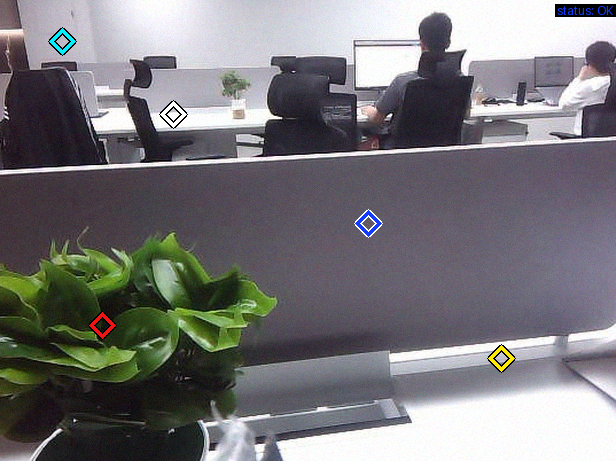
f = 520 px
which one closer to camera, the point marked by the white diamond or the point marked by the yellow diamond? point marked by the yellow diamond
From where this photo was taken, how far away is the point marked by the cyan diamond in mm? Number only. 5235
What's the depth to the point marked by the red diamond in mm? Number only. 379
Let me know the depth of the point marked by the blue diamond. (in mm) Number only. 735
